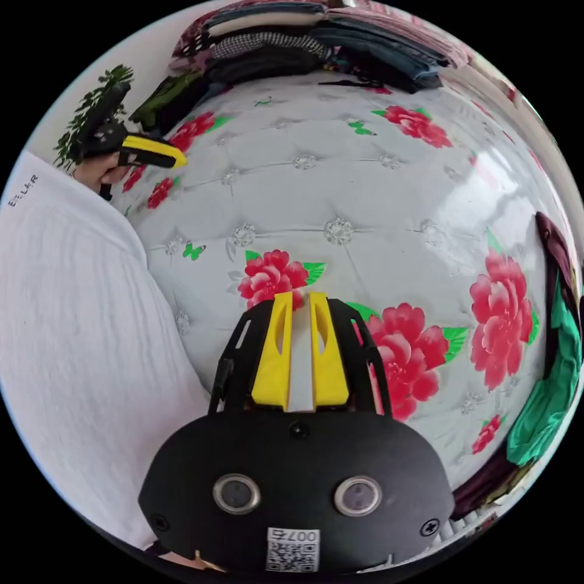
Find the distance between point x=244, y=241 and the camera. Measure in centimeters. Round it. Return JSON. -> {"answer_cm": 14}
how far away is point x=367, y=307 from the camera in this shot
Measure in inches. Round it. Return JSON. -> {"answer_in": 5}
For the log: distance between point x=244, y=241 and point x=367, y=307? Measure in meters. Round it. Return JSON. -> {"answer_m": 0.11}
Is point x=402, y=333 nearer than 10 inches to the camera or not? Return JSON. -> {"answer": true}
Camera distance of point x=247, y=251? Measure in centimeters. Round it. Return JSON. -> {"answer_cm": 14}
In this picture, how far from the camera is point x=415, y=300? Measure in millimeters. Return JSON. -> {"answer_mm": 108}
